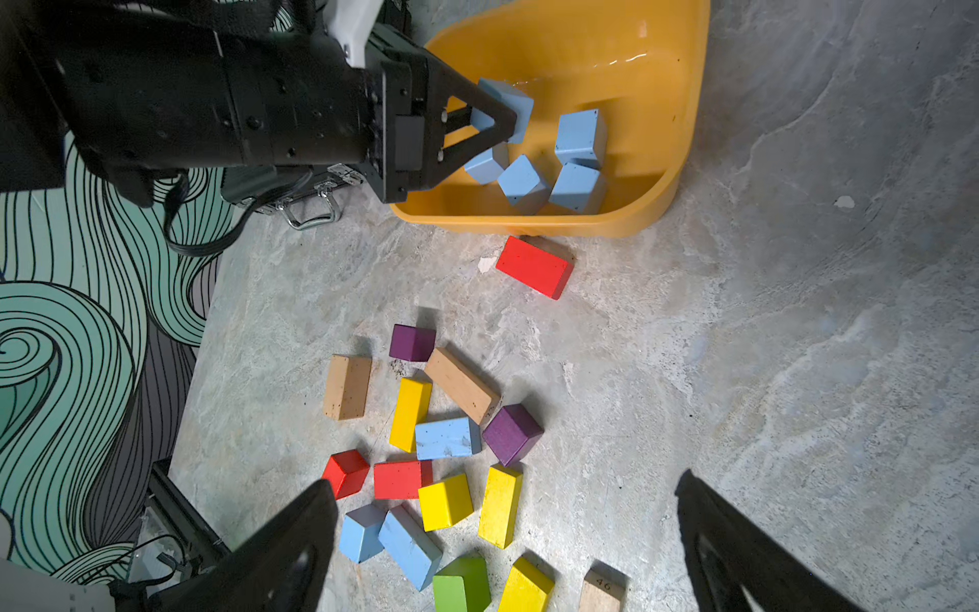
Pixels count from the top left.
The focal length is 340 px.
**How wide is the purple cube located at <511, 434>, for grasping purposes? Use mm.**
38 mm

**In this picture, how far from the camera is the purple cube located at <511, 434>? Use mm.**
251 mm

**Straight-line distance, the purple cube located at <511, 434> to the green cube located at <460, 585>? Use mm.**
112 mm

